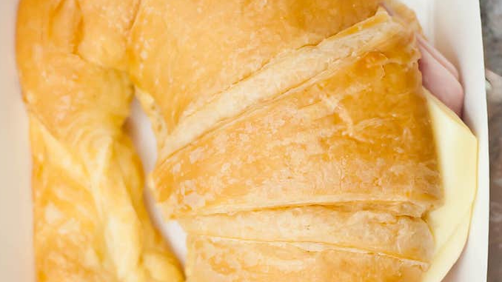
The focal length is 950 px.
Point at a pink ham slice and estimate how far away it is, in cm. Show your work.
Pixel: (440, 76)
Opposite edges: (417, 33), (460, 115)
Size in pixels = √((460 − 417)² + (115 − 33)²) = 93 px
Physical size ≈ 2.3 cm
Depth = focal length × physical size ÷ size in pixels = 950 × 2.3 ÷ 93 = 23.5 cm
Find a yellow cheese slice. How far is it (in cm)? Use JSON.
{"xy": [454, 194], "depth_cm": 22.4}
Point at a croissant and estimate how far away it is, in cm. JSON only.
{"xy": [238, 181], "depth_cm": 21.1}
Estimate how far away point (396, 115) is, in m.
0.22
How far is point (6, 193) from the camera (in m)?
0.24
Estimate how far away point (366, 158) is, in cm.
21.1
